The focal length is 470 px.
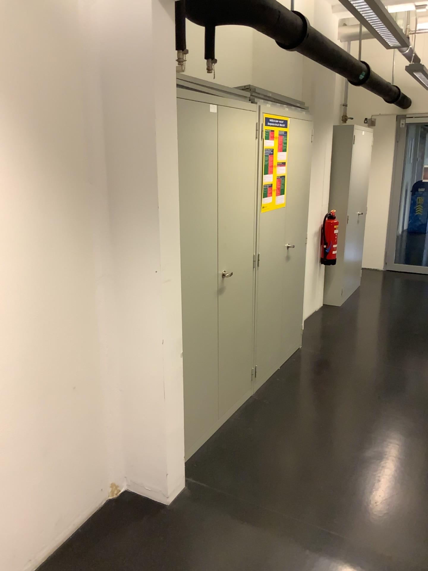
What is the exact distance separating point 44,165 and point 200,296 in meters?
1.12

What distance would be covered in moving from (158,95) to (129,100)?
0.14 metres

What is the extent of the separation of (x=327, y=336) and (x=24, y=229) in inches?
128

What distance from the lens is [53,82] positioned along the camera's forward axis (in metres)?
1.72

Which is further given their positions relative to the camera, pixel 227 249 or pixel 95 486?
pixel 227 249

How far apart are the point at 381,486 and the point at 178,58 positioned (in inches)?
89.0

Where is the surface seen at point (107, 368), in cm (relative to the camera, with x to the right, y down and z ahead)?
(-49, 41, 221)

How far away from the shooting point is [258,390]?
3344 mm

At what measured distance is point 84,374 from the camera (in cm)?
208

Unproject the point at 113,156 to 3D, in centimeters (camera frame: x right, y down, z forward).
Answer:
(-41, -51, 196)

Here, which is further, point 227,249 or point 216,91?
point 227,249

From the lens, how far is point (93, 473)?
7.27ft

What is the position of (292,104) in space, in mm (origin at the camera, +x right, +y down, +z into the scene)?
(582, -1284, 3492)

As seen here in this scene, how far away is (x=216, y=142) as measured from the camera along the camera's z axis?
249 cm

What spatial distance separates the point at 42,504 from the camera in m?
1.94

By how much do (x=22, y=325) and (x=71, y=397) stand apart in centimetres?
45

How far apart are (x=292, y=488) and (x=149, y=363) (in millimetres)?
976

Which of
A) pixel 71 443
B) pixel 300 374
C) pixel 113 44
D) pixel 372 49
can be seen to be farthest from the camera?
pixel 372 49

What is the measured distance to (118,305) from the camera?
7.02ft

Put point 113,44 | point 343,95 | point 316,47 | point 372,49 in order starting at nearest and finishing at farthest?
1. point 113,44
2. point 316,47
3. point 372,49
4. point 343,95

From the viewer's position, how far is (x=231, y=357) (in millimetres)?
2967

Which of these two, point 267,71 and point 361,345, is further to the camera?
point 361,345

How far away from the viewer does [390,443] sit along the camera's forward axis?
8.87 ft
